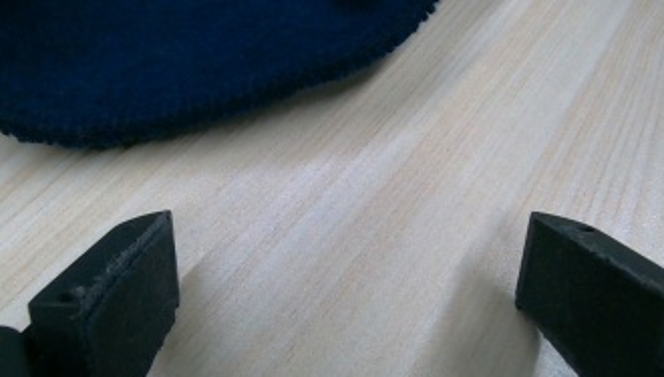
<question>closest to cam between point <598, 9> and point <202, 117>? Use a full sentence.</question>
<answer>Of point <598, 9> and point <202, 117>, the shallower in depth is point <202, 117>.</answer>
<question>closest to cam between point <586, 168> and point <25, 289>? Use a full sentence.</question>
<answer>Of point <586, 168> and point <25, 289>, the shallower in depth is point <25, 289>.</answer>
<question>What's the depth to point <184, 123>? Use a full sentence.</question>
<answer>The range from the camera to point <184, 123> is 4.8 in.</answer>
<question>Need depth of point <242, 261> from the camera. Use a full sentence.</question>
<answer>The camera is separated from point <242, 261> by 4.2 in.</answer>
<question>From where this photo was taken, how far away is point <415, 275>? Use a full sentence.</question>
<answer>Relative to the camera, point <415, 275> sits at a depth of 4.2 in.</answer>
